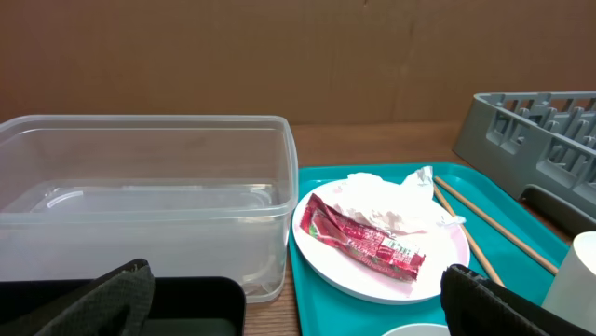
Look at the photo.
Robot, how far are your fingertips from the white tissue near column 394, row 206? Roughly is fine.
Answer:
approx. 289 millimetres
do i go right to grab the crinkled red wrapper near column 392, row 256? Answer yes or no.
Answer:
yes
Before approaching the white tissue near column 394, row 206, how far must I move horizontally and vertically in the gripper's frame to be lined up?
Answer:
right by 114 millimetres; down by 127 millimetres
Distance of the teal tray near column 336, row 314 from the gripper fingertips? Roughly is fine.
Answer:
approx. 199 millimetres
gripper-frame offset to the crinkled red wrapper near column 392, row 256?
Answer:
right by 95 millimetres; down by 142 millimetres; forward by 165 millimetres
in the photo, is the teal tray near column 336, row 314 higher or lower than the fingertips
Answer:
lower
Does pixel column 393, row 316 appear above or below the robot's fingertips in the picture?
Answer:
below
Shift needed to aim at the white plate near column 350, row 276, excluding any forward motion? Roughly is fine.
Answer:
right by 51 millimetres; down by 153 millimetres
